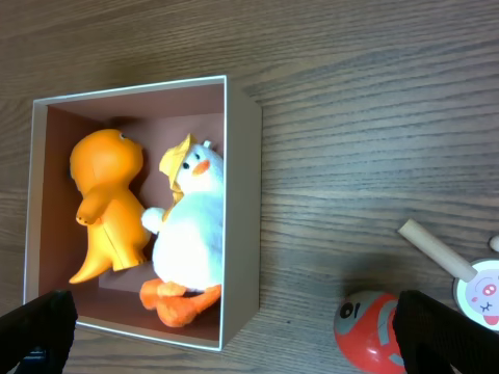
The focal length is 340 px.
Would pushing the drum to the right, as seen from the camera, move it toward the red toy? -> no
If the camera image were accidentally flipped horizontally twice, which side of the gripper would the red toy be on, left or right? -> right
If this photo were rotated 360 degrees, which side would the drum be on, right or left? -> right
